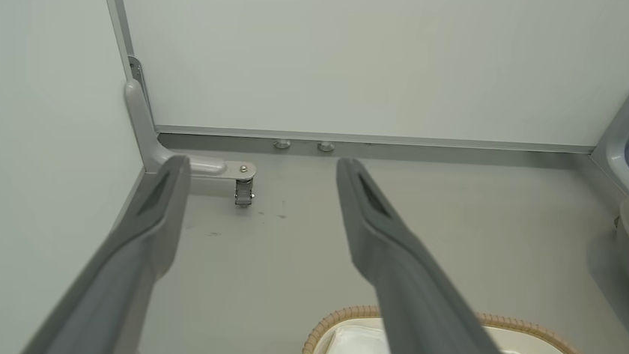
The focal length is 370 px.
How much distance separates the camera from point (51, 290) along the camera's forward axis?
38.3 cm

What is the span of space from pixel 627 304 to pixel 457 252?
0.840 feet

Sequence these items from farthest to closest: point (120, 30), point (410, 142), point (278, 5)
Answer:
1. point (410, 142)
2. point (278, 5)
3. point (120, 30)

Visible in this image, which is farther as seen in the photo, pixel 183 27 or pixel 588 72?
pixel 588 72

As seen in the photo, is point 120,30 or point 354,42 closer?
point 120,30

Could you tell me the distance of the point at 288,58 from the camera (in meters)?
0.650

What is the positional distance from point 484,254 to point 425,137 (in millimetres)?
245

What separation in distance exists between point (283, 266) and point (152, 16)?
48.2cm

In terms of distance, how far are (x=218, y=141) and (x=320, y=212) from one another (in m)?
0.304

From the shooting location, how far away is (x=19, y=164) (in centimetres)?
31.0

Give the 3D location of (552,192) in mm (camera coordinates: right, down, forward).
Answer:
(479, 29, 823)

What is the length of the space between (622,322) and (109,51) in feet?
2.825

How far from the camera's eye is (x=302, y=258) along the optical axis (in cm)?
63.6

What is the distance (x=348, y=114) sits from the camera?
0.739 meters

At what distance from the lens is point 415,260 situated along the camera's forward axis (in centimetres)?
7.8

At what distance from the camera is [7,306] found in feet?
1.026

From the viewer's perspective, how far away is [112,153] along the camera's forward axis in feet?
1.667

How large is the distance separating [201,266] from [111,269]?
1.857 feet

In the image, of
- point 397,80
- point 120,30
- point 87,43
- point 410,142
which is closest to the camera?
point 87,43

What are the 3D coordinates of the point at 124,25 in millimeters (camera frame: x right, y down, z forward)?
(-320, -259, 563)

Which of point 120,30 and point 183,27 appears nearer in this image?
point 120,30

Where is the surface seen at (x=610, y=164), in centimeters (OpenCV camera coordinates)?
(58.0, -2.7, 80.2)

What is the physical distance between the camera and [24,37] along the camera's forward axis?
0.296 metres
